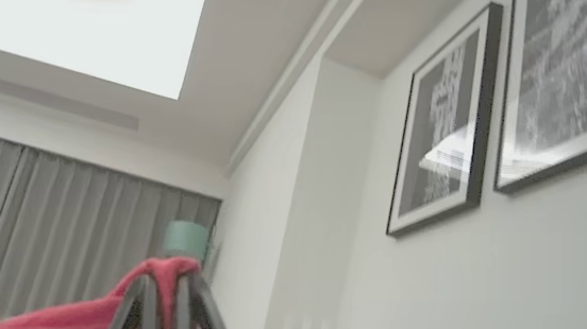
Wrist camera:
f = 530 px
[INFO] point (161,53)/point (549,134) closer to camera: Point (549,134).
[INFO] point (17,267)/point (246,269) closer to camera: Point (246,269).
[INFO] point (80,70)/point (402,70) closer to camera: Point (402,70).
